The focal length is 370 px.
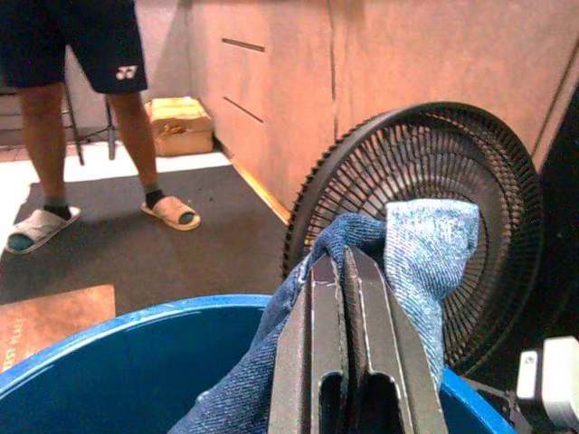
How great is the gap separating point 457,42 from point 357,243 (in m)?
0.600

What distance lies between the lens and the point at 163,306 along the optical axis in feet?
0.871

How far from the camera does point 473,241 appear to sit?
119 millimetres

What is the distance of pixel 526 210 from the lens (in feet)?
1.512

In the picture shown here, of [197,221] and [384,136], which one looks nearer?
[384,136]

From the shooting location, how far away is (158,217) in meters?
1.257

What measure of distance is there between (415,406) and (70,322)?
99.9 centimetres

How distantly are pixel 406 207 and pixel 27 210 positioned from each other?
1.488 m

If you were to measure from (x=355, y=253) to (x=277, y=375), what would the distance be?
4.7 centimetres

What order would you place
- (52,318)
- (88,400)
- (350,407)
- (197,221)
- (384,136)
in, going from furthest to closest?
(197,221), (52,318), (384,136), (88,400), (350,407)

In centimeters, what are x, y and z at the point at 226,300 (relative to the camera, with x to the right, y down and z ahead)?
(-4.9, 6.4, 28.0)

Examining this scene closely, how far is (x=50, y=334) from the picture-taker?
33.13 inches

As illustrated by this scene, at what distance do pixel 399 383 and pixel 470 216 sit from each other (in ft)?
0.244

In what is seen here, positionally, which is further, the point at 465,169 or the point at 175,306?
the point at 465,169

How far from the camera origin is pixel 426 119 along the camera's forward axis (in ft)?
1.259

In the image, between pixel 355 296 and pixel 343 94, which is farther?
pixel 343 94

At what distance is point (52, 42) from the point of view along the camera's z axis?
951 mm

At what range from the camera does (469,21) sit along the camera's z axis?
1.830 ft

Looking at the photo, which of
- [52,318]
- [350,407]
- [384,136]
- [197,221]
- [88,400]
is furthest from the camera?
[197,221]

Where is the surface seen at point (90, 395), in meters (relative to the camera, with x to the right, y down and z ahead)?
(-0.130, 0.116, 0.238)

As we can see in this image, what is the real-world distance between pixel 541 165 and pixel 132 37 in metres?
1.007

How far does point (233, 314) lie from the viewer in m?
0.275

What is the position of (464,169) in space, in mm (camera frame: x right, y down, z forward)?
(201, -55, 424)
